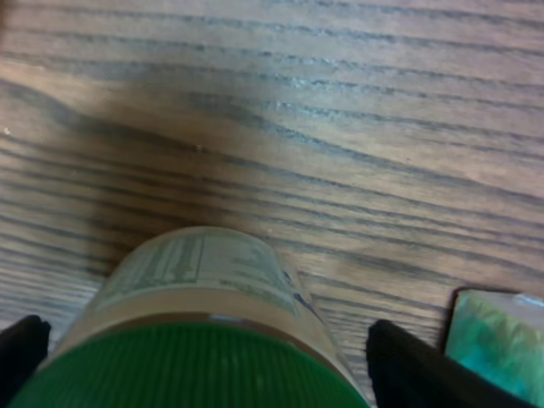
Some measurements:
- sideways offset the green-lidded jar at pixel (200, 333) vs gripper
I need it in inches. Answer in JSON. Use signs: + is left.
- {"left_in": 0.1}
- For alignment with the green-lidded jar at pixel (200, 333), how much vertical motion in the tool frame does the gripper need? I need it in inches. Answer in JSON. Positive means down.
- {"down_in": -1.0}
